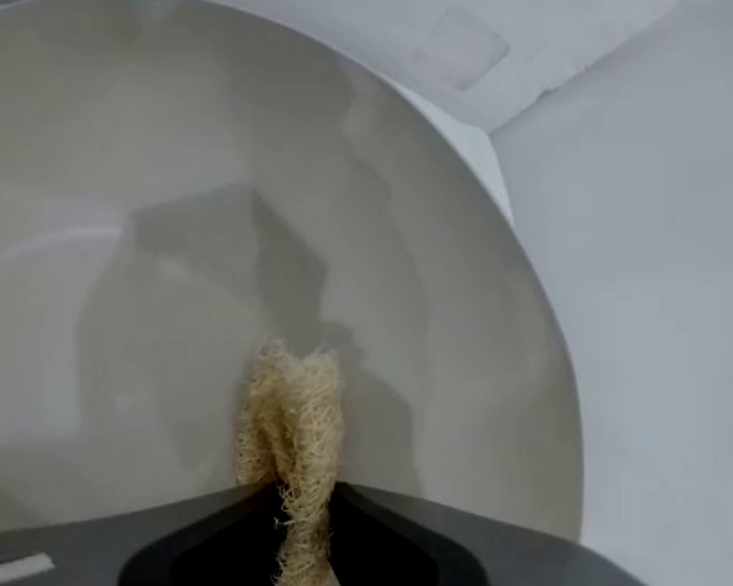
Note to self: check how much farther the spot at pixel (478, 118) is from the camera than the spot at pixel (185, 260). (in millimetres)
142
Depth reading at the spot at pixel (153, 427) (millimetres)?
70
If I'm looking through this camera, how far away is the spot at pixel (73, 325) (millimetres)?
65
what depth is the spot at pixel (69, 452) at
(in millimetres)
50
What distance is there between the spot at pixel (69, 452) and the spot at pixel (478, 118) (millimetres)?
345
